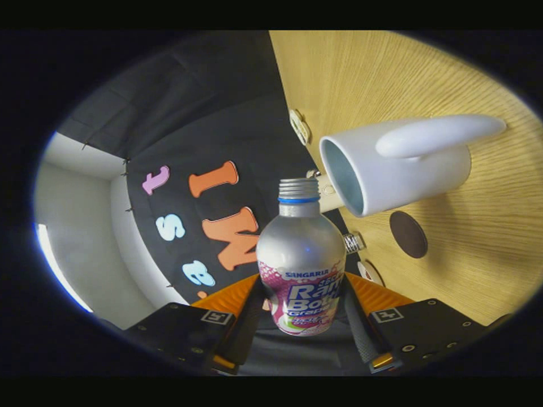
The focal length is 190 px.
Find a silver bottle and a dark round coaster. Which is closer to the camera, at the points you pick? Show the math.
Silver bottle: at (300, 245), depth ≈ 10.3 cm
Dark round coaster: at (408, 233), depth ≈ 19.4 cm
Comparison: 10.3 < 19.4
Closer: silver bottle
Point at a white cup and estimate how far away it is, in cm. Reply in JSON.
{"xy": [380, 164], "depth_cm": 7.6}
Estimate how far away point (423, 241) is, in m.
0.166
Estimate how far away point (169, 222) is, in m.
0.855
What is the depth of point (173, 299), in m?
0.988
